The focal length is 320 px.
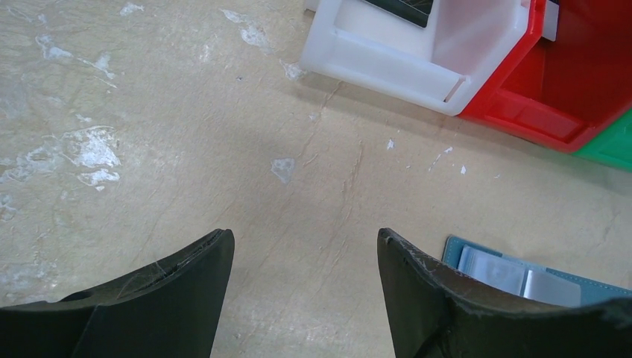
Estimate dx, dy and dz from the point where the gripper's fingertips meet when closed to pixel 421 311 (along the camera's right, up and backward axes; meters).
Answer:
(0.035, -0.011, 0.060)

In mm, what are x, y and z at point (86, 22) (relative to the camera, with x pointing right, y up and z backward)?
(-136, 92, -184)

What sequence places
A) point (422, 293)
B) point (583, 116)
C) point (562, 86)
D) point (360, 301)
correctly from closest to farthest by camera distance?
point (422, 293), point (360, 301), point (583, 116), point (562, 86)

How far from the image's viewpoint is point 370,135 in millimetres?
239

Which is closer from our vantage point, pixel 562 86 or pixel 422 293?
pixel 422 293

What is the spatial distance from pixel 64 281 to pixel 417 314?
0.192m

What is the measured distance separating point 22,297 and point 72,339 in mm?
172

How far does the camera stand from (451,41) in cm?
23.3

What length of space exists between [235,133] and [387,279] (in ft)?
0.442

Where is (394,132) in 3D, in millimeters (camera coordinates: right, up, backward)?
(57, 38, -246)

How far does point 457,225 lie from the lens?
0.262 m

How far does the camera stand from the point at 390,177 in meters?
0.243

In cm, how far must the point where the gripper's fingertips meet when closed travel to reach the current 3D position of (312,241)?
7.6

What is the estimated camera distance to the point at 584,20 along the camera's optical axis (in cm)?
26.6

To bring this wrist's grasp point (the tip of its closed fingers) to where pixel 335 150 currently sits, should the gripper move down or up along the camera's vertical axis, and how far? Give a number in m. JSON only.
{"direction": "up", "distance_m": 0.048}

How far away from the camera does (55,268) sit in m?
0.175

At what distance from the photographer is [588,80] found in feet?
0.834

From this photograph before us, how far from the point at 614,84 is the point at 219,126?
0.947 ft

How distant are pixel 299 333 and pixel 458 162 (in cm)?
18.2

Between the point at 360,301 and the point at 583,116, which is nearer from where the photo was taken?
the point at 360,301

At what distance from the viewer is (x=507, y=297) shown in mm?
73

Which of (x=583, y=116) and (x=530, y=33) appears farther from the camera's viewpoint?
(x=583, y=116)

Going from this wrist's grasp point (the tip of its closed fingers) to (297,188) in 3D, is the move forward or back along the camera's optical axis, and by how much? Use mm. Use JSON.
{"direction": "forward", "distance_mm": 72}

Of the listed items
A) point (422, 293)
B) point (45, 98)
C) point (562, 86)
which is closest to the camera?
point (422, 293)

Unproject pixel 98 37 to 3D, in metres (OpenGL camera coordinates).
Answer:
(-0.130, 0.084, -0.185)

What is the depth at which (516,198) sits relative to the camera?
0.283m

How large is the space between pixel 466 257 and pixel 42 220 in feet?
0.928
